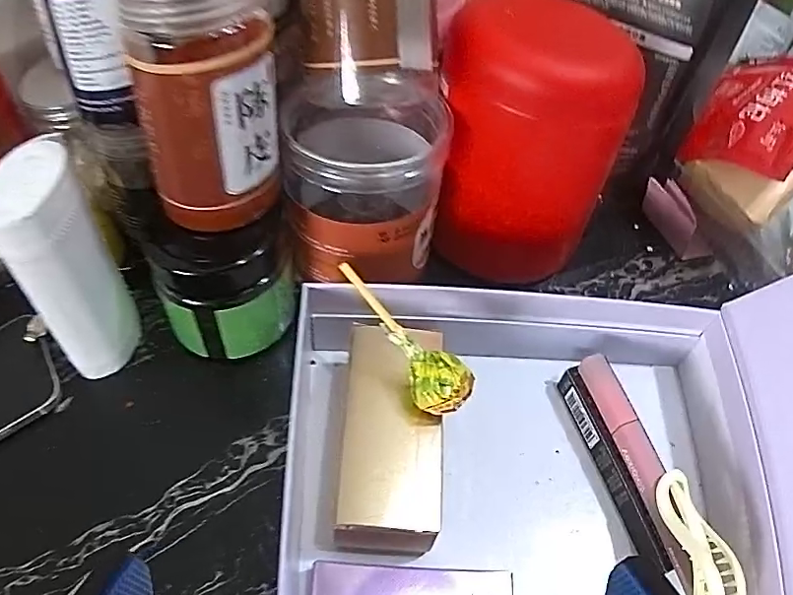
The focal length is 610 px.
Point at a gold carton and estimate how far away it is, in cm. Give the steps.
Position in the image: (392, 449)
Edges: (341, 435), (442, 442)
Span in the image = sqrt((442 - 341)**2 + (442 - 435)**2) = 101 px
True span ~ 4.4 cm
Depth = focal length * true span / span in the image = 610 * 4.4 / 101 = 26.6 cm
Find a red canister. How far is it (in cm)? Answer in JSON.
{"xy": [532, 125], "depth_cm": 25.1}
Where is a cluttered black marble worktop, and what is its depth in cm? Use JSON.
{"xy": [99, 507], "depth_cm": 27.8}
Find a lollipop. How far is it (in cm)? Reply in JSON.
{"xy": [440, 385], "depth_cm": 24.7}
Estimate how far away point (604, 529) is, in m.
0.281
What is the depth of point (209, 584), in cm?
26.4
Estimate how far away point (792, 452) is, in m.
0.231
